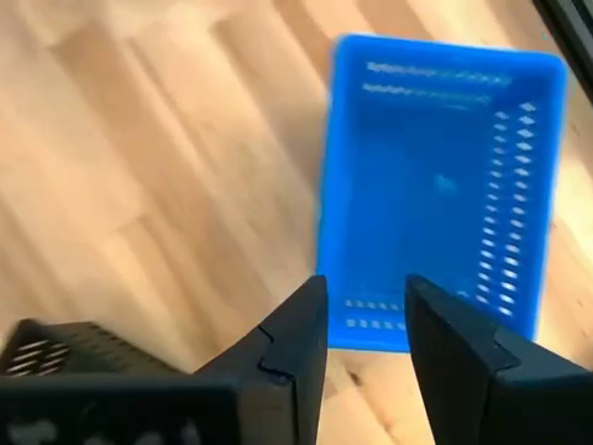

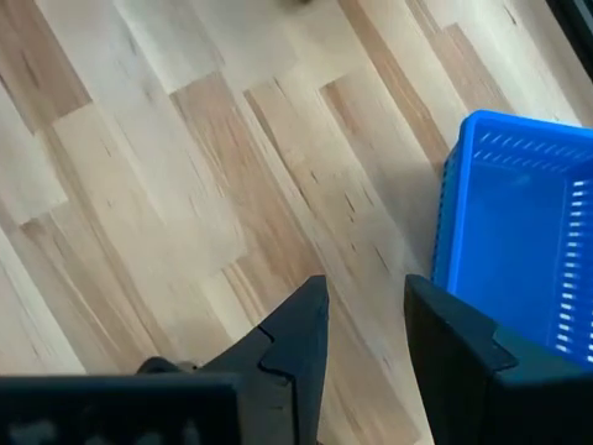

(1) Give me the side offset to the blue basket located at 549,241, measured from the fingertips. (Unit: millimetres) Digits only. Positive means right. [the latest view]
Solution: 149
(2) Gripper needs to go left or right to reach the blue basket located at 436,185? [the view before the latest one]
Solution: right
